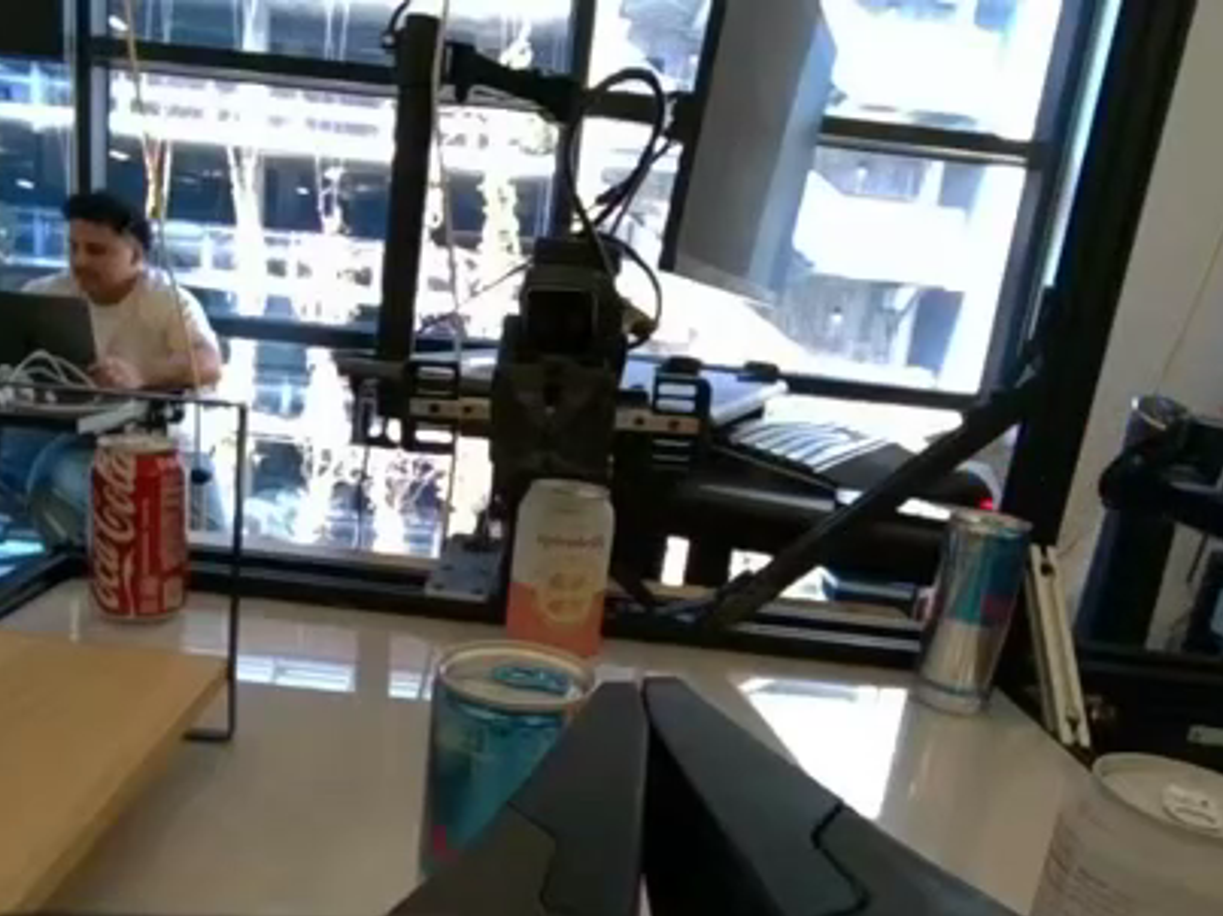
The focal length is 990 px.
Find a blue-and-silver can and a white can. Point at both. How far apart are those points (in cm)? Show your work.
Blue-and-silver can: pixel (981, 565), depth ~ 66.0 cm
White can: pixel (562, 526), depth ~ 64.8 cm
Gap in the image plane ~ 28.4 cm
Depth gap = 66.0 - 64.8 = 1.2 cm
Straight-line distance = sqrt(gap in the image plane**2 + depth gap**2) = sqrt(28.4**2 + 1.2**2) = 28.4 cm
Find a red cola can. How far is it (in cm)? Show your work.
Pixel: (138, 529)
Edges: (138, 435), (138, 620)
Apparent span = 620 - 435 = 185 px
Physical span ~ 12.5 cm
Depth = focal length * physical span / apparent span = 990 * 12.5 / 185 = 66.9 cm
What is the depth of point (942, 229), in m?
3.08
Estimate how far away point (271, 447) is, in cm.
323.1
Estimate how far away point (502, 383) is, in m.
0.55
